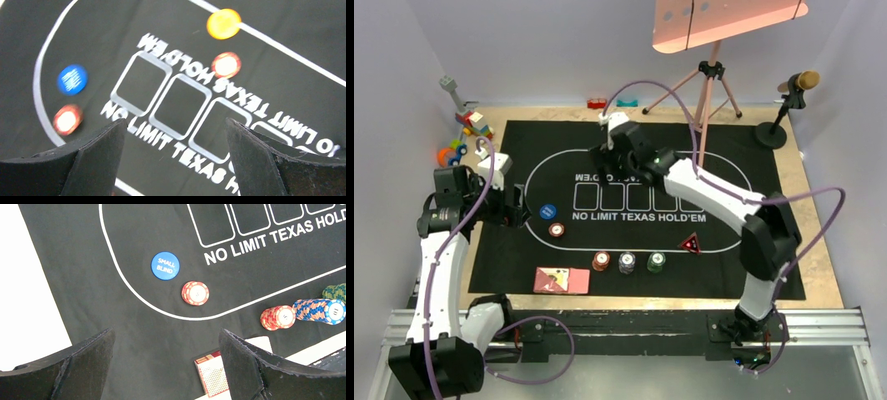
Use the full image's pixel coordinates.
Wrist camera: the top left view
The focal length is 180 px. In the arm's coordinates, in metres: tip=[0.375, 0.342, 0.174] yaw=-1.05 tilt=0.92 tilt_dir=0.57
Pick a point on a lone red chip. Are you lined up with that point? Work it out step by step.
Lone red chip: pixel (225, 64)
Spot straight below the gripper: (180, 125)
Offset right in the picture ~ 0.074 m
Offset up in the picture ~ 0.099 m
Picture right, in the arm's axes = (cos(yaw), sin(yaw)) = (cos(-1.05), sin(-1.05)) = (0.498, -0.867)
Picture up, in the arm's axes = (-sin(yaw), cos(yaw)) = (0.867, 0.498)
Move = offset right * picture right + offset up * picture up = 0.074 * (0.498, -0.867) + 0.099 * (0.867, 0.498) = (0.123, -0.015) m
Target = tip + move = (0.375, 0.342) + (0.123, -0.015) = (0.498, 0.327) m
Length of the move = sqrt(0.123**2 + (-0.015)**2) = 0.124 m
Lined up (within 0.02 m)? 0.124 >= 0.02, so no
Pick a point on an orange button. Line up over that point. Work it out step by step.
Orange button: pixel (223, 24)
Spot straight below the gripper: (180, 125)
Offset right in the picture ~ 0.073 m
Offset up in the picture ~ 0.170 m
Picture right, in the arm's axes = (cos(yaw), sin(yaw)) = (cos(-1.05), sin(-1.05)) = (0.498, -0.867)
Picture up, in the arm's axes = (-sin(yaw), cos(yaw)) = (0.867, 0.498)
Move = offset right * picture right + offset up * picture up = 0.073 * (0.498, -0.867) + 0.170 * (0.867, 0.498) = (0.184, 0.021) m
Target = tip + move = (0.375, 0.342) + (0.184, 0.021) = (0.559, 0.363) m
Length of the move = sqrt(0.184**2 + 0.021**2) = 0.185 m
Lined up before moving (within 0.02 m)? 0.185 >= 0.02, so no
